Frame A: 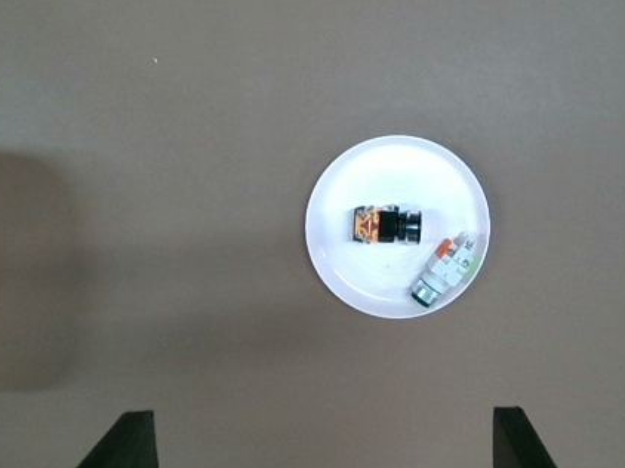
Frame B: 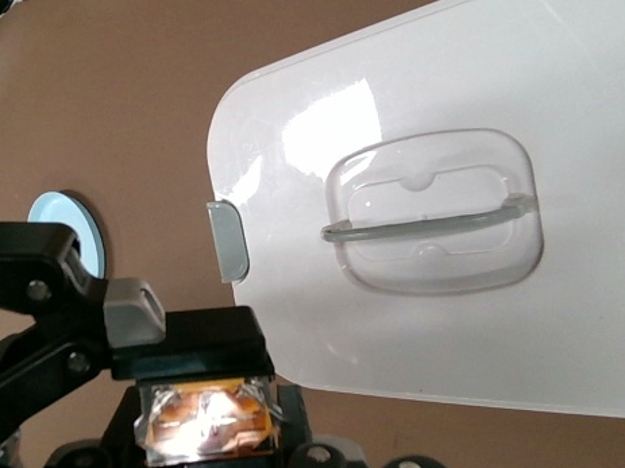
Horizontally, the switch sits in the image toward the left.
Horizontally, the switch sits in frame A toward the right.
